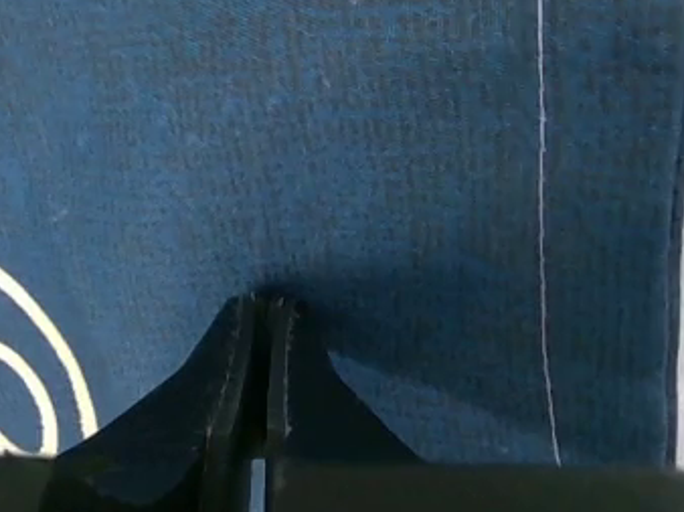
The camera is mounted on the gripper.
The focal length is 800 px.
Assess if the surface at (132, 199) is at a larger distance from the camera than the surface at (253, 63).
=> yes
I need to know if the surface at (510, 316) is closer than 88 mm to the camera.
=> no
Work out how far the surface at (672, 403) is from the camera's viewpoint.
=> 123 mm, roughly.
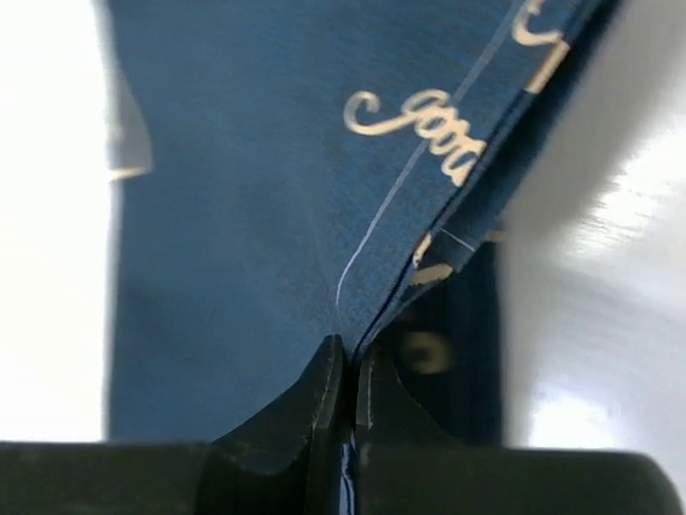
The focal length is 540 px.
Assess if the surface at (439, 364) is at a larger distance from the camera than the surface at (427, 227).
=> yes
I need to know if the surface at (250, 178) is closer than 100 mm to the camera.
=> no
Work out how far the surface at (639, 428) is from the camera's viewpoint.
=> 169 mm, roughly.
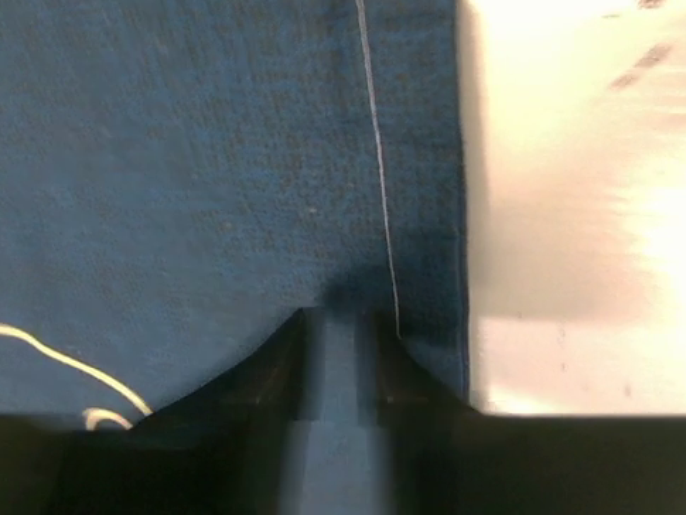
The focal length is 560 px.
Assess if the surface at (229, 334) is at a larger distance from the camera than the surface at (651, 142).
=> yes
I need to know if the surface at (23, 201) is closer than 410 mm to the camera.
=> yes
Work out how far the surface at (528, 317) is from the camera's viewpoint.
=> 138 mm, roughly.
